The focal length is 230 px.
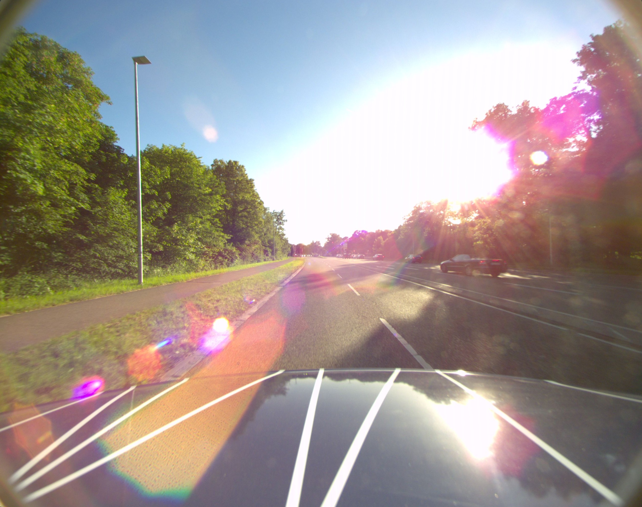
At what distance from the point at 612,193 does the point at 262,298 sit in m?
20.8

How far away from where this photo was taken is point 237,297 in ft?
29.3

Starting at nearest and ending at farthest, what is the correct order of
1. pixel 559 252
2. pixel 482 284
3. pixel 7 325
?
pixel 7 325 < pixel 482 284 < pixel 559 252

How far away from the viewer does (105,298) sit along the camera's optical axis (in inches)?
322

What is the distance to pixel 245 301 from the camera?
7.88 meters

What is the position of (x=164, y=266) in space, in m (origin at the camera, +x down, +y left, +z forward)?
(0.67, 9.66, 13.82)

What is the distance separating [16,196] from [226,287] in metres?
7.39

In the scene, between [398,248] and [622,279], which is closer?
[622,279]

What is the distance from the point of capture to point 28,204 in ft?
24.6

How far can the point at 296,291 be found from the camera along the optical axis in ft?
33.7

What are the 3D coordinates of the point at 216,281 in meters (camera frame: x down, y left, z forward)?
(1.56, 6.59, 14.06)

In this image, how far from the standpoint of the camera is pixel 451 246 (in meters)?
40.6

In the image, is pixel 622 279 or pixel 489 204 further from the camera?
pixel 489 204

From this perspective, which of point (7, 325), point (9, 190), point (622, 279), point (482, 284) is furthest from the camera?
point (622, 279)

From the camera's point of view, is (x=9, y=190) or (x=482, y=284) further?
(x=482, y=284)

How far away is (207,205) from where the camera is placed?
24.6m

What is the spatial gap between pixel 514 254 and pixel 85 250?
4009 centimetres

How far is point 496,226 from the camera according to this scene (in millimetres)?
27033

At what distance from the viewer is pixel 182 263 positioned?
52.6 ft

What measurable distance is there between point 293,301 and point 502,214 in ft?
94.6

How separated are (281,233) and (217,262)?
54.8 metres

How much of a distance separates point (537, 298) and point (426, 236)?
152 feet

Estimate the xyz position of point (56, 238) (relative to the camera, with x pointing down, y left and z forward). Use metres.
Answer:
(-0.65, 9.97, 8.46)
